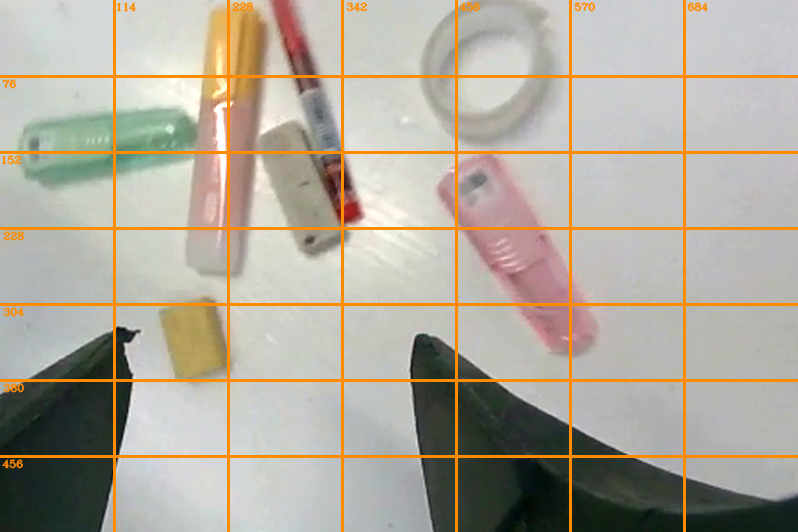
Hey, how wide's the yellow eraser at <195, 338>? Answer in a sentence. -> The yellow eraser at <195, 338> is roughly 24 millimeters across.
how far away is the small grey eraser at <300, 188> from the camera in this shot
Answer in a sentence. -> As far as I can tell, the small grey eraser at <300, 188> is 295 millimeters from the camera.
